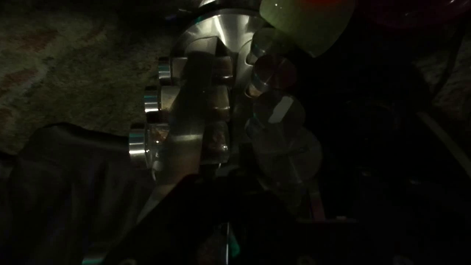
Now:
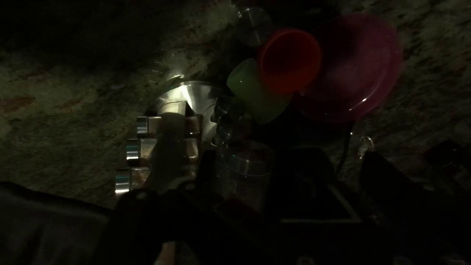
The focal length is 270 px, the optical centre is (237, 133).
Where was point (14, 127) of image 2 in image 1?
[50, 66]
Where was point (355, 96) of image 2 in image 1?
out of view
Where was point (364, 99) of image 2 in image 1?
out of view
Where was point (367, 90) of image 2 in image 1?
out of view
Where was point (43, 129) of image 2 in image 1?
[77, 66]
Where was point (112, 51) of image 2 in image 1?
out of view
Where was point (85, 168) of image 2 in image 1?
[129, 105]
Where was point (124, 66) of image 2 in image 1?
out of view
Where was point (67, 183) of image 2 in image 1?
[117, 122]
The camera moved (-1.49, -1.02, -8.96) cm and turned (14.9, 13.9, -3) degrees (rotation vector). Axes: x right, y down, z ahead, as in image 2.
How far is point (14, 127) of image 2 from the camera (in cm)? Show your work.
Match in image 1: (50, 66)
Lens distortion: small
Without the rotation = (50, 66) rotated by (-14.9, -13.9, 3) degrees = (-55, 117)
Disparity in x = -55 - 14 = -69 px
Pixels from centre = -55 - 237 = -292 px
Depth = (focal length · move right - pixels from centre · move ahead) / disparity = (270 · (-1.49) - (-292) · (-8.96)) / (-69) = (-402.3 - 2616.32) / (-69) = -3018.62 / (-69) = 43.7 cm
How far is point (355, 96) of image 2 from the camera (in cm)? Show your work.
Match in image 1: out of view, so can't triangulate
Depth ≈ 47.7 cm
